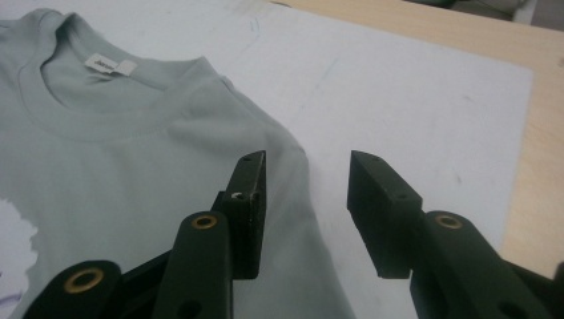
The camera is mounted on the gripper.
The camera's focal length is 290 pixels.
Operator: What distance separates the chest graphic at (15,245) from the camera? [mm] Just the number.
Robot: 154
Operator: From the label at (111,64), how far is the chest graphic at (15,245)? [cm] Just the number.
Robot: 14.2
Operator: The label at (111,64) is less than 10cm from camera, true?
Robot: no
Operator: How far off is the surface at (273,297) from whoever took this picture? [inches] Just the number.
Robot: 5.1
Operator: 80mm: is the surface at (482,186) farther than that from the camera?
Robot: yes
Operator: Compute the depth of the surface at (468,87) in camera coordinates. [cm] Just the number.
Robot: 19.3
